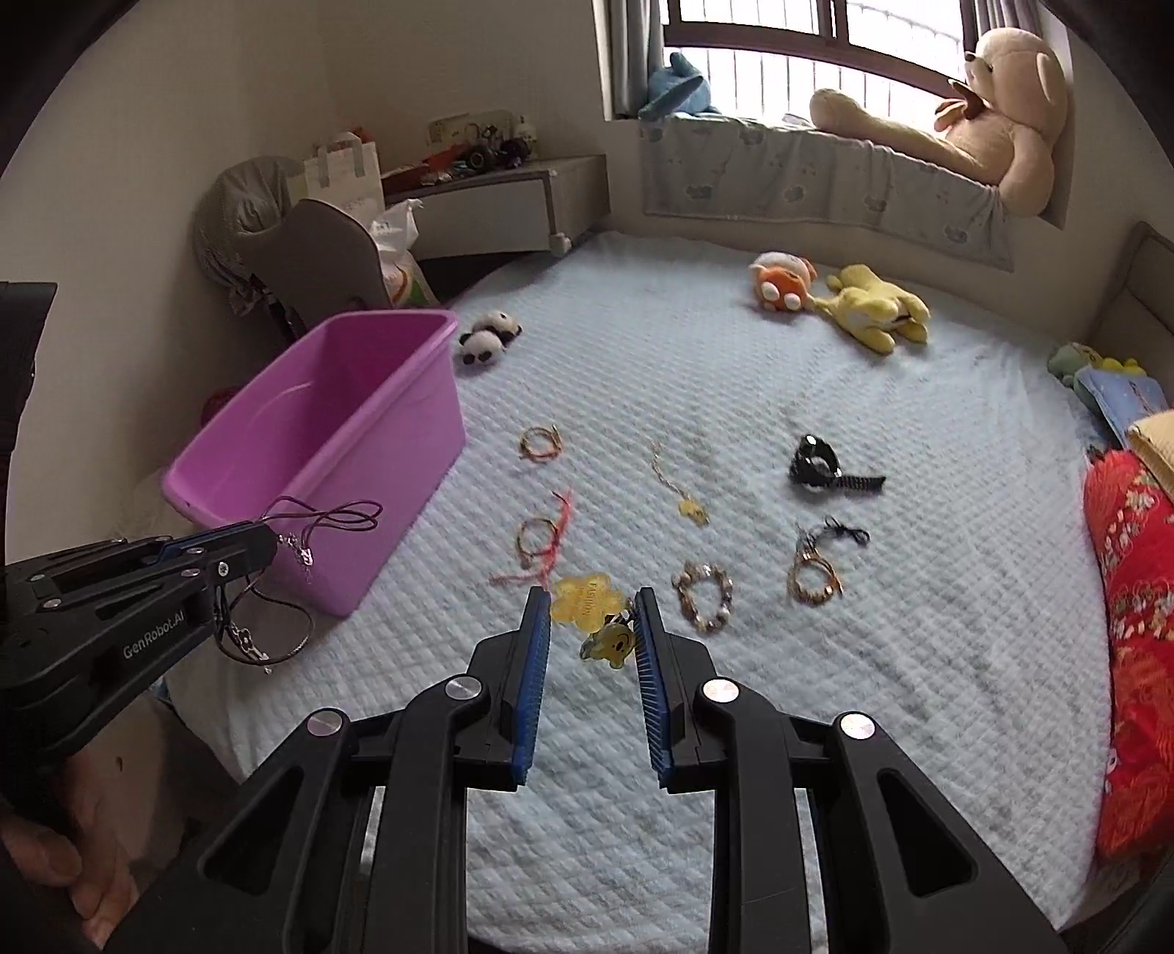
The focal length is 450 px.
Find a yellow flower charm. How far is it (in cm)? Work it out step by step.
Position in the image: (585, 601)
Endpoints: (554, 596), (623, 608)
Size in the image = √((623 - 554)² + (608 - 596)²) = 70 px
Physical size ≈ 1.9 cm
Depth = focal length · physical size / size in the image = 450 · 1.9 / 70 = 12.2 cm
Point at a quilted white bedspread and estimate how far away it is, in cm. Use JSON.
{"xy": [963, 630], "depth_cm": 35.5}
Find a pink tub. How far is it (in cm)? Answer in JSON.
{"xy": [356, 415], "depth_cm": 36.4}
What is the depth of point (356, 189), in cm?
81.4
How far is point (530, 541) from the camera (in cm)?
48.9
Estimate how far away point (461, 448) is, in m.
0.595
